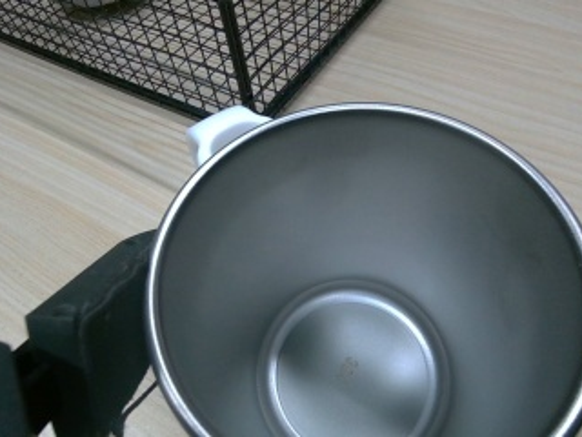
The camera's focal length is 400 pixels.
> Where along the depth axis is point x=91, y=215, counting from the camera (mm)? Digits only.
222
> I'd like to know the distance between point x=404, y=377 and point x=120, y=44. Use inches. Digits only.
12.5
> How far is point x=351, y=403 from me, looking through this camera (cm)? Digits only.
9.4
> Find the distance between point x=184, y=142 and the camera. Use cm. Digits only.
24.6
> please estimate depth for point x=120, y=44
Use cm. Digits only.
31.0
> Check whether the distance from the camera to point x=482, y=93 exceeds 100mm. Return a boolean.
true
